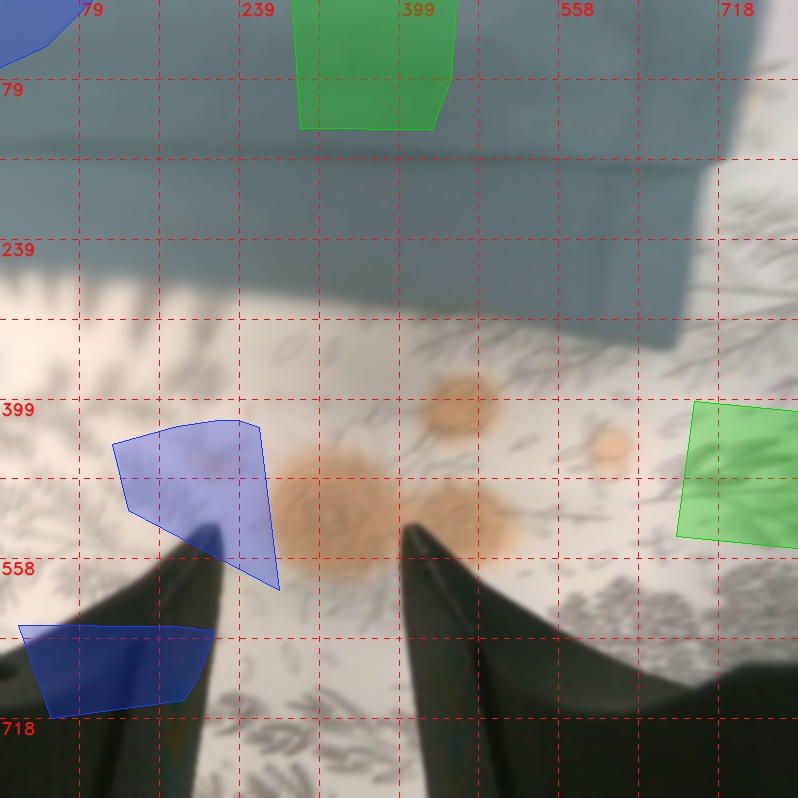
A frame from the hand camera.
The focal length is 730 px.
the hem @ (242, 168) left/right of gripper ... left
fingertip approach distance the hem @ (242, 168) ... 11.5 cm
